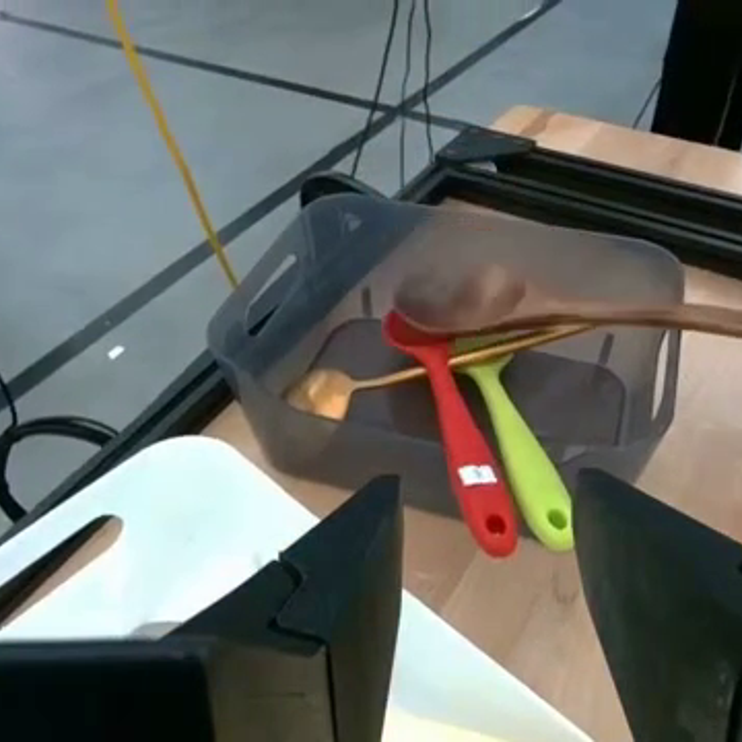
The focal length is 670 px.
In the left-right direction, the brown wooden spoon located at (621, 316) is displaced from the claw by 3 inches right.
Seen from the camera, the red spoon located at (452, 437) lies at a depth of 10 inches.
The lateral correction needed for the green spatula located at (522, 468) is to the right.
In this image, the gold ladle located at (343, 388) sits on the gripper's left.
